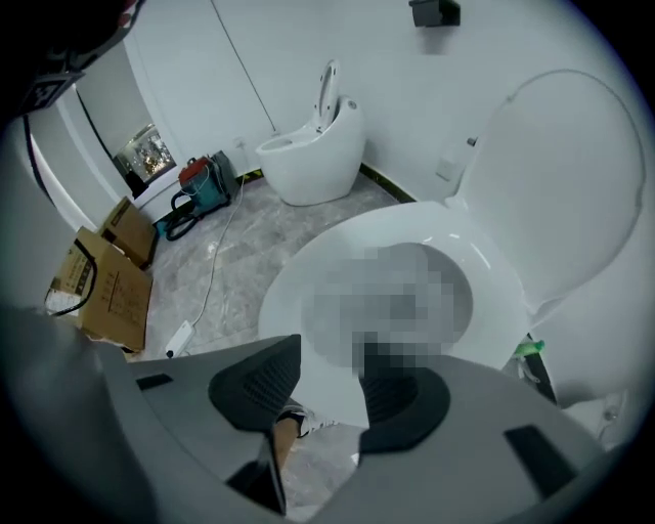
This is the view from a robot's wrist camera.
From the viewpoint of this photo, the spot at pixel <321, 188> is 0.92 m away.
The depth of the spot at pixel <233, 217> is 1.07 m.
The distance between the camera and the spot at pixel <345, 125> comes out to 0.63 m.
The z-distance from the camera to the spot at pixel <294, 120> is 1.11 m.
